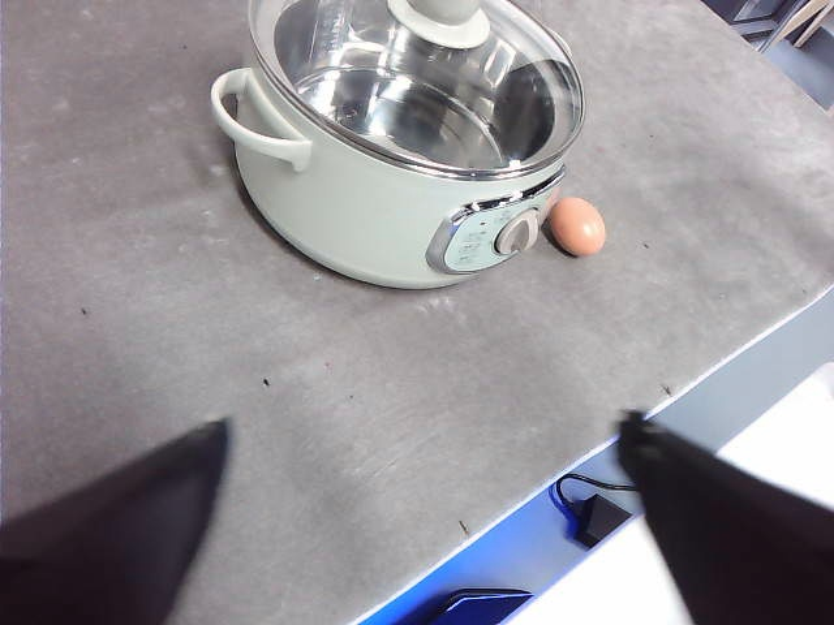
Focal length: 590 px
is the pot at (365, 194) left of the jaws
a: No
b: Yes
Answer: b
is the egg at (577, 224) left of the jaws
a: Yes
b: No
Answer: b
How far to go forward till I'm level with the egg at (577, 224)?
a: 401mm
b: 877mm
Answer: a
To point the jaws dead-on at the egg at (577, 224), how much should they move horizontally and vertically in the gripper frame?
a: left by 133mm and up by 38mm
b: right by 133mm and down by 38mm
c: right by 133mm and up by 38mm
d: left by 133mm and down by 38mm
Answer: b
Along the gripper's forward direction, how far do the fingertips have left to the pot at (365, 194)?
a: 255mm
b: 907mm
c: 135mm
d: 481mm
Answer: a
